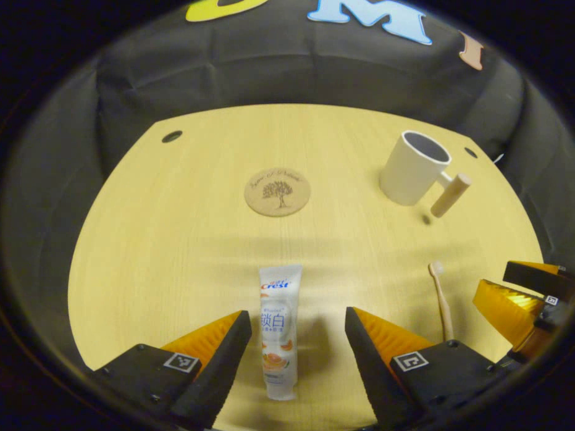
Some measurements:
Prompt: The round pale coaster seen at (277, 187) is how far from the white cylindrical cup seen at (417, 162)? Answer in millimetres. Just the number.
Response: 213

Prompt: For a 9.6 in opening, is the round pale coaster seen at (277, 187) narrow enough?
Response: Yep.

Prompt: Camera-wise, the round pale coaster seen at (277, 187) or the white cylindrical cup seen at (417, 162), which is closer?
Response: white cylindrical cup

